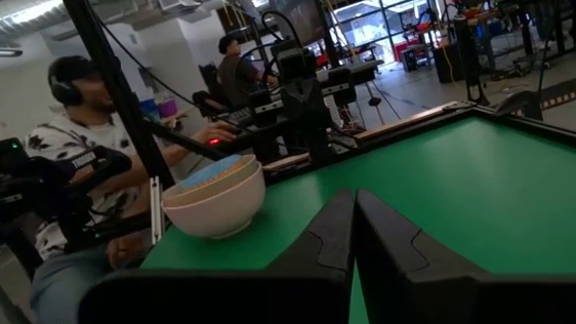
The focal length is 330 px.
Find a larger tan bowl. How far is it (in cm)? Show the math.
Position in the image: (218, 215)
Edge pixels: (180, 229), (264, 188)
Span in pixels = sqrt((264 - 180)^2 + (229 - 188)^2) = 93 px
Physical span ≈ 14.6 cm
Distance from the camera = focal length * physical span / span in pixels = 330 * 14.6 / 93 = 51.8 cm
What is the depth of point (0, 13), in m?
3.444
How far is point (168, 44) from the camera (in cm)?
459.3
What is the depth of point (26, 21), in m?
3.596
